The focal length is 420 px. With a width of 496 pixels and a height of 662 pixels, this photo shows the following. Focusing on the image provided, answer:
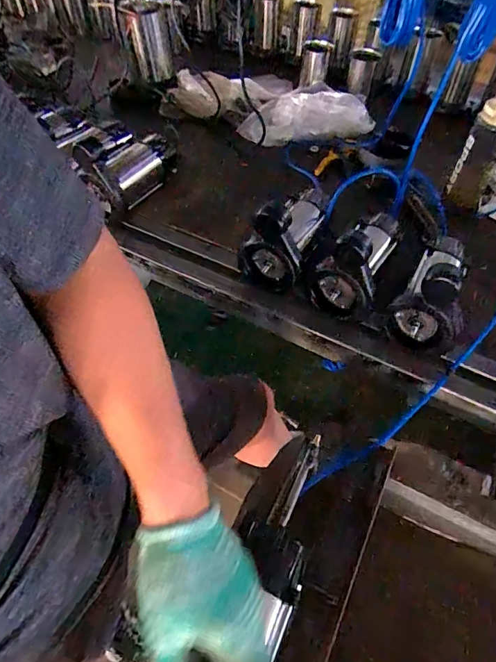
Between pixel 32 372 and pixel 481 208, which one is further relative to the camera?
pixel 481 208

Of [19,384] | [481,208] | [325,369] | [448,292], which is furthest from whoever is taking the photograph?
[481,208]

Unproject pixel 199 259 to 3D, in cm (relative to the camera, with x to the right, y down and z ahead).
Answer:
(-9.3, -13.9, 83.0)

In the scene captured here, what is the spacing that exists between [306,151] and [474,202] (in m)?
0.43

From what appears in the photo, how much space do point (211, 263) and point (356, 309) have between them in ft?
0.97

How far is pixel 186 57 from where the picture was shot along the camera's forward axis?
3.713ft

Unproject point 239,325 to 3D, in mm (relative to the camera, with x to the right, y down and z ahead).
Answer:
(-14, -10, 790)

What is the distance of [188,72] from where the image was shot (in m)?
1.12

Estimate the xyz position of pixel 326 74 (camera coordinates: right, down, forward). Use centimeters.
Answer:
(22.3, -72.5, 118.2)

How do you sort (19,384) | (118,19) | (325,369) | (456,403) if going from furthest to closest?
(118,19), (325,369), (456,403), (19,384)

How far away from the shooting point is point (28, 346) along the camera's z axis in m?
0.31

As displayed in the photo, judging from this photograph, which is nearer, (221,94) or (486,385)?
(486,385)

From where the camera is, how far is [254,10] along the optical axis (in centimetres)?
130.7

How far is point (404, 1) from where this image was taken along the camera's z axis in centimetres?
64.2

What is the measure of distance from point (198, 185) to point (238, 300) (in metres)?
0.42

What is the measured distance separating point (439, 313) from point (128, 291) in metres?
0.47

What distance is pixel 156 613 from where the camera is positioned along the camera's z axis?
0.30 m

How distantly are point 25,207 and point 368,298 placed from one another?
0.52 meters

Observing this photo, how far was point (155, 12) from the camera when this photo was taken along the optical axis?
1.07 metres

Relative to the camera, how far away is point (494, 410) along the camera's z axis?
25.09 inches

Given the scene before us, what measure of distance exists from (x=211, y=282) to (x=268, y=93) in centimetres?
70.0

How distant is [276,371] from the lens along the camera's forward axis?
0.79 meters

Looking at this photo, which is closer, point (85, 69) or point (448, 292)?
point (448, 292)
